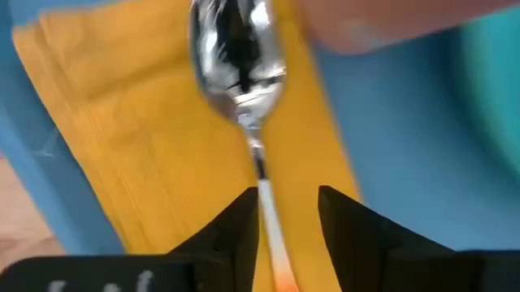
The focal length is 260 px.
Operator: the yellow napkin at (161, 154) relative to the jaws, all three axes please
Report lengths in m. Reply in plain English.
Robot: 0.062 meters left, 0.007 meters up and 0.028 meters forward in the gripper frame.
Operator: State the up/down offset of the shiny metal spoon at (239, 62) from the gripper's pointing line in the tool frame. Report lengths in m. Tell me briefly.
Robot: Should be 0.052 meters up.
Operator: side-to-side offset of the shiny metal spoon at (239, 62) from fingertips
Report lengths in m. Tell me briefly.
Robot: Close to 0.020 meters left.
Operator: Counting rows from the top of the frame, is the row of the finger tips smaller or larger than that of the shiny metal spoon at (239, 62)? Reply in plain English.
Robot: The row number is larger for the finger tips.
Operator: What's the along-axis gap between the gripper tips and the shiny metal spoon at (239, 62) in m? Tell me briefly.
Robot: Roughly 0.025 meters ahead of the tips.
